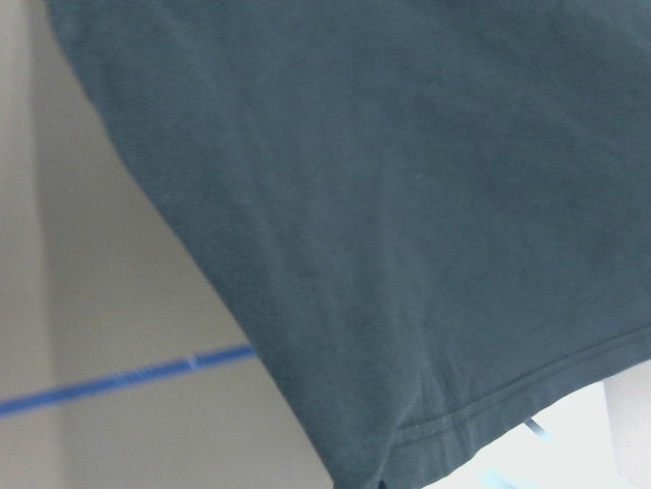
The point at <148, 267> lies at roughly 323 millimeters from the camera.
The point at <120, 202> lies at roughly 319 millimeters from the camera.
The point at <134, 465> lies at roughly 315 millimeters from the camera.
